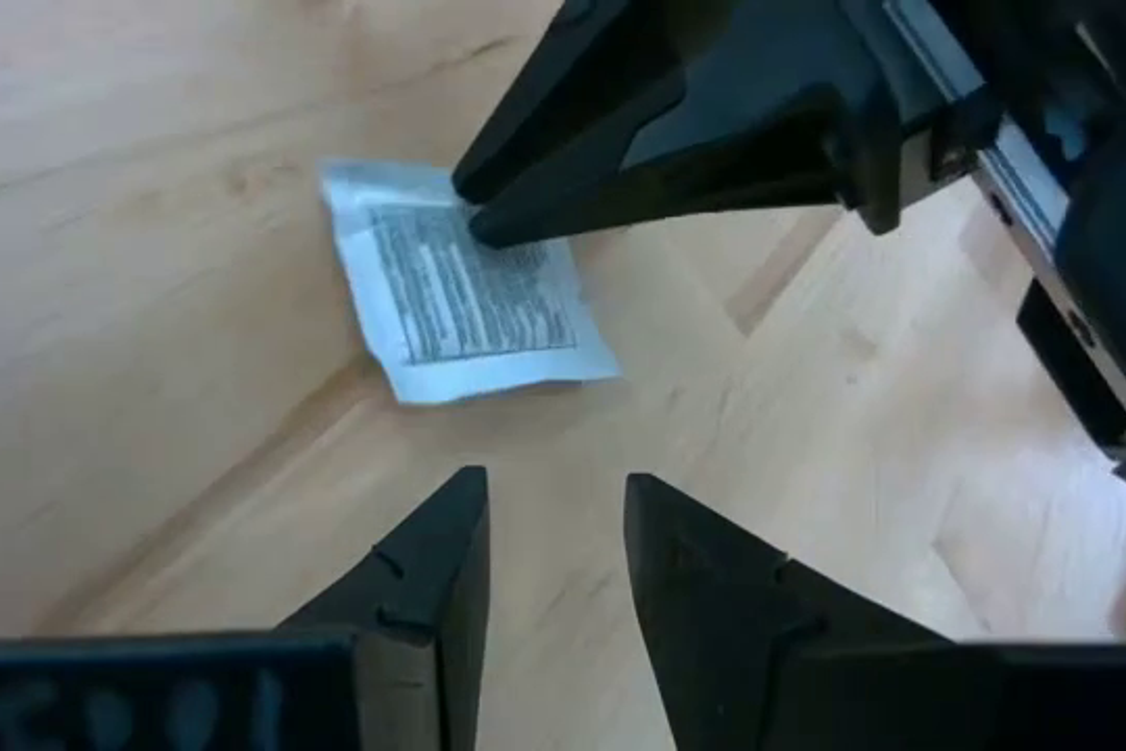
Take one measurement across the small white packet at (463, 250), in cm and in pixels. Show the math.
True size ≈ 4.8 cm
Edges: (443, 172), (499, 388)
Apparent size = √((499 − 443)² + (388 − 172)²) = 223 px
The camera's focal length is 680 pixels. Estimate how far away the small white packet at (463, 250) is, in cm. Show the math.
Depth = focal length × true size / apparent size = 680 × 4.8 / 223 = 14.6 cm
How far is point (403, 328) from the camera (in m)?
0.128
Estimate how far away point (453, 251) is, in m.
0.139
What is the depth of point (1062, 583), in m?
0.232
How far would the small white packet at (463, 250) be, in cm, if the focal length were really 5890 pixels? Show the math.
Depth = focal length × true size / apparent size = 5890 × 4.8 / 223 = 126.8 cm
